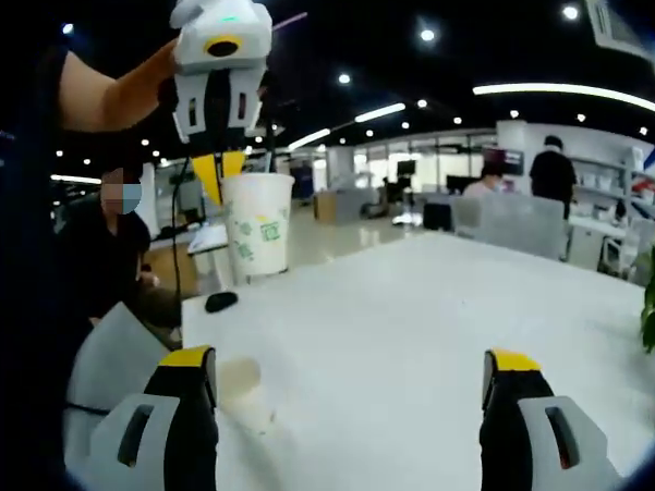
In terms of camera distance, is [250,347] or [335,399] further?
[250,347]

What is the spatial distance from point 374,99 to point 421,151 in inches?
91.48

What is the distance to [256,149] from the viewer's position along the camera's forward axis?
611.4cm

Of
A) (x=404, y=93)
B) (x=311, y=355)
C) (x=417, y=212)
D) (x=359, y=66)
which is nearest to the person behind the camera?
(x=311, y=355)

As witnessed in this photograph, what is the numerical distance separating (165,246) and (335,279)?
1601 millimetres

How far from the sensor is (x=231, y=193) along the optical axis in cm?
17.7

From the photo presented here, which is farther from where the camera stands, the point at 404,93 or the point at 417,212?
the point at 417,212

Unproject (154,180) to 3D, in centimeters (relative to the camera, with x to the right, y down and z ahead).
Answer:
(-527.2, -197.3, 531.1)

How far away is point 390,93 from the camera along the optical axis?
349.6 cm

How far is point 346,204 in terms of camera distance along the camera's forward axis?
5.719 m

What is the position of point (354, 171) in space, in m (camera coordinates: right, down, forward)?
(0.697, -1.960, 5.850)

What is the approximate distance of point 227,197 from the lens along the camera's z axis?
0.180 meters

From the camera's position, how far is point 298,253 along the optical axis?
3.832 m

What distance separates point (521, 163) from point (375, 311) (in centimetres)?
301.5

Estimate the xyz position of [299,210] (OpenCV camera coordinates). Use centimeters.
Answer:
(-81.5, -99.7, 653.9)

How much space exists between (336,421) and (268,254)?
0.237 meters

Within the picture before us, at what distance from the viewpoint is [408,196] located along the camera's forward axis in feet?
18.128

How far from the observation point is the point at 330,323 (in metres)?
0.474

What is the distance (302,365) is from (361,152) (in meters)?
6.386

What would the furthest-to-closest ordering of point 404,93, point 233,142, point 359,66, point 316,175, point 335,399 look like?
point 316,175, point 404,93, point 359,66, point 335,399, point 233,142

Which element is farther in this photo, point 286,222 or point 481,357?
point 481,357

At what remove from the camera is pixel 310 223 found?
605.4 centimetres

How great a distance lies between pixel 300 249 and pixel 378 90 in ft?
10.609
